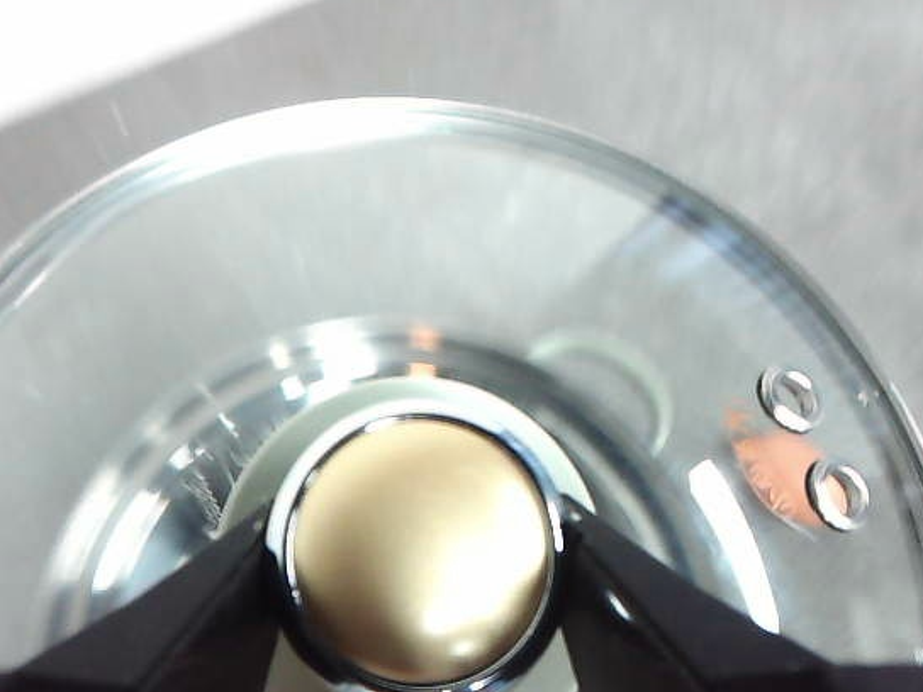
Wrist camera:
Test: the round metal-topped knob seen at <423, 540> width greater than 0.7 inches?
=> yes
